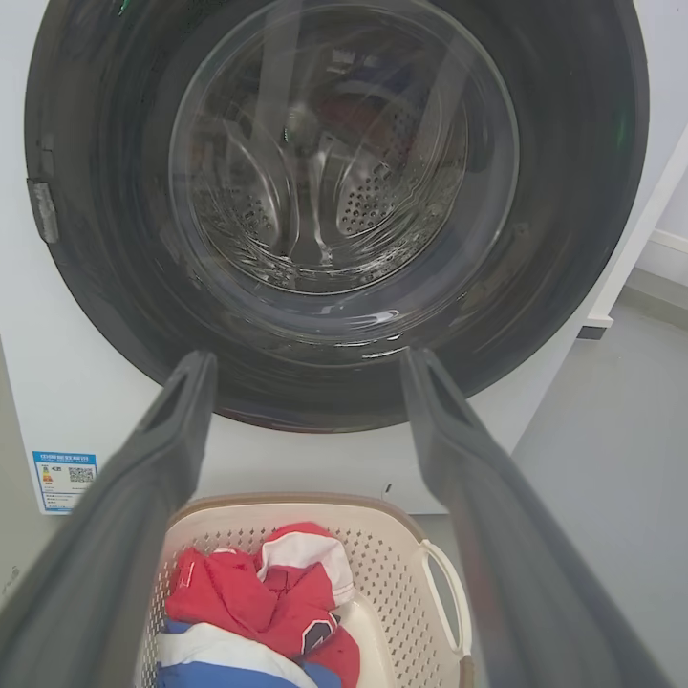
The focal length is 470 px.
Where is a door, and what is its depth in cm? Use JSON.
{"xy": [103, 142], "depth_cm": 34.6}
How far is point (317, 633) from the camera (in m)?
0.477
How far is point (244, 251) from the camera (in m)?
0.456
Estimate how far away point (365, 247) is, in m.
0.479
